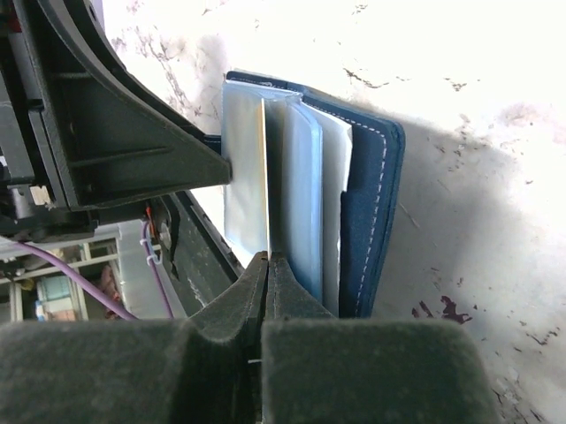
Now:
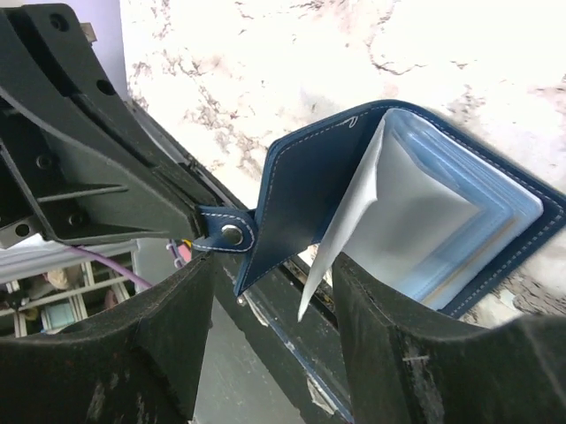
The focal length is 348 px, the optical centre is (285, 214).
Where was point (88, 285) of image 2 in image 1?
[85, 260]
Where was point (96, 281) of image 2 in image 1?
[93, 256]
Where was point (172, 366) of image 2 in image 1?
on the gripper
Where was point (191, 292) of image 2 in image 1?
on the gripper
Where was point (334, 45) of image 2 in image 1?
[300, 38]
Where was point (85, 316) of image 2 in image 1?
[80, 292]
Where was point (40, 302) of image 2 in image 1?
[36, 273]
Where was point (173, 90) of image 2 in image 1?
[145, 74]
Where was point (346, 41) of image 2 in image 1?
[313, 35]
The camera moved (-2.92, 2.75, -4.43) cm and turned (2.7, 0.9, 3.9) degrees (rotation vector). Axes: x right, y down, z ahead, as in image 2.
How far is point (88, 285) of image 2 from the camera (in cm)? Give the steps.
Match in image 1: (85, 260)
Lens distortion: small
With the camera's turn undone = (85, 260) rotated by (-2.7, -0.9, -3.9) degrees = (80, 291)
Parallax in x = 80 - 88 = -8 px, too small to triangulate
Depth: about 235.2 cm
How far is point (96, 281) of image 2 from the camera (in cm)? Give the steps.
Match in image 1: (93, 256)
Lens distortion: small
With the camera's turn undone = (93, 256) rotated by (-2.7, -0.9, -3.9) degrees = (88, 287)
Parallax in x = 88 - 96 = -8 px, too small to triangulate
Depth: about 244.7 cm
